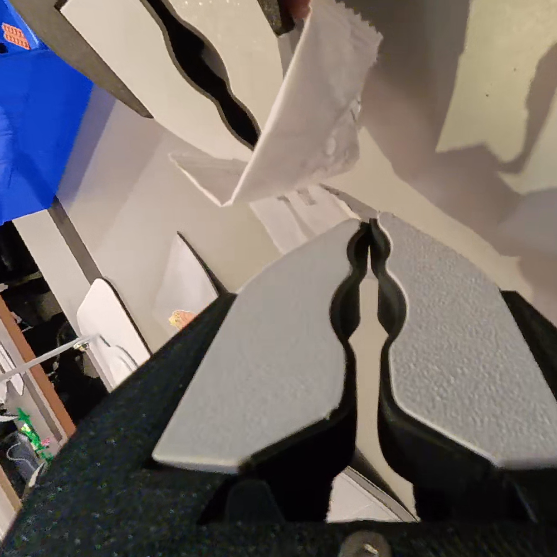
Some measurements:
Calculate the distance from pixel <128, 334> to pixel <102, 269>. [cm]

7.9cm

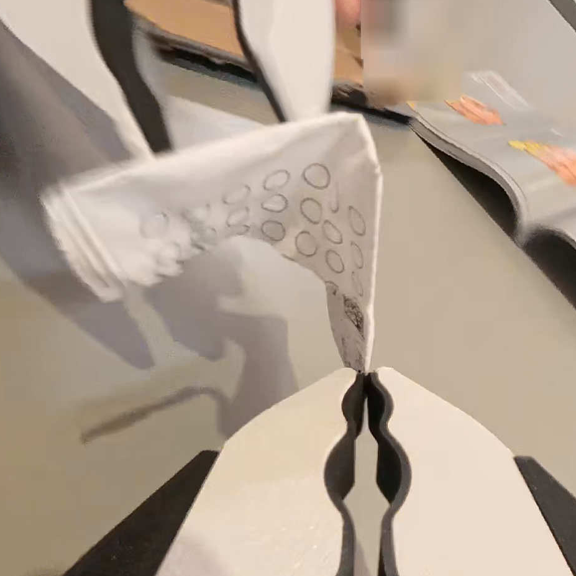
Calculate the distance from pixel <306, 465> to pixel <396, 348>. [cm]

16.9cm

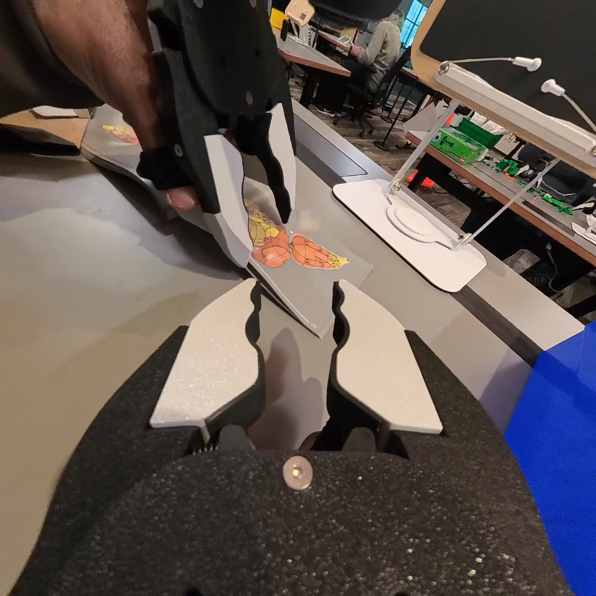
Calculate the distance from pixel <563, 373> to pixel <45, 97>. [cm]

42.3cm

